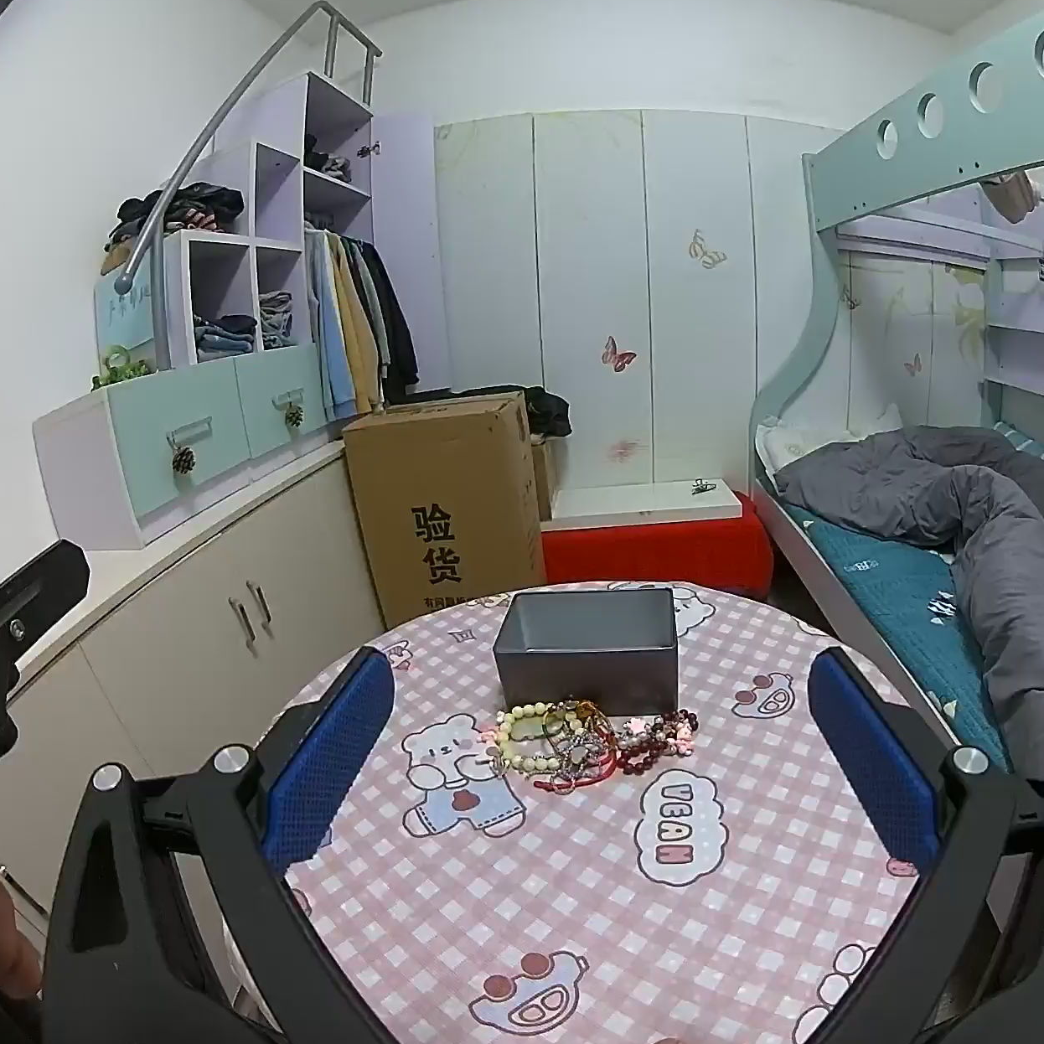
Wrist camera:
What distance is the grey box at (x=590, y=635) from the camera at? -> Looks like 19.1 inches.
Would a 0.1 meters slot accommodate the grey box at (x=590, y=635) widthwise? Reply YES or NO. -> NO
